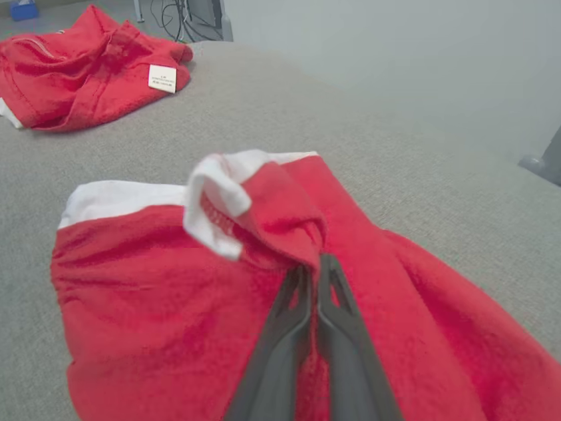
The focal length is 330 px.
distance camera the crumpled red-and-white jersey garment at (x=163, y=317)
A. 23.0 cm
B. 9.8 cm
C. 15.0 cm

C

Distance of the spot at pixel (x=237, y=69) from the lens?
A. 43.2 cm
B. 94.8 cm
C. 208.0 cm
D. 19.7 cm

A

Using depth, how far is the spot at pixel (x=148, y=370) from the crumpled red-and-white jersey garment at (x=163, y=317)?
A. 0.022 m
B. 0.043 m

A

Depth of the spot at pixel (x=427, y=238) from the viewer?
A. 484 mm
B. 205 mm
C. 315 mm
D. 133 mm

B

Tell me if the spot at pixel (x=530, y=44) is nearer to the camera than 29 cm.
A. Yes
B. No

B

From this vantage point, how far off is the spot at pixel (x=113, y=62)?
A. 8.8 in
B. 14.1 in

B

